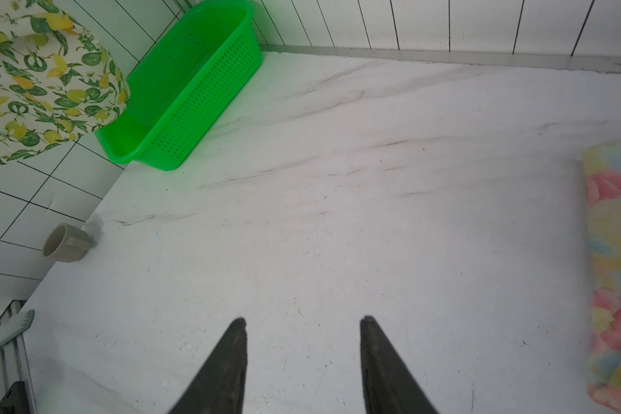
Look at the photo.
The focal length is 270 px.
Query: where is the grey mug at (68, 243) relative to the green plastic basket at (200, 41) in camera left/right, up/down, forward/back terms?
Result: Left by 19.1 centimetres, down by 42.3 centimetres and back by 15.3 centimetres
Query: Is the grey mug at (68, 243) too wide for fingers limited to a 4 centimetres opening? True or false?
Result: True
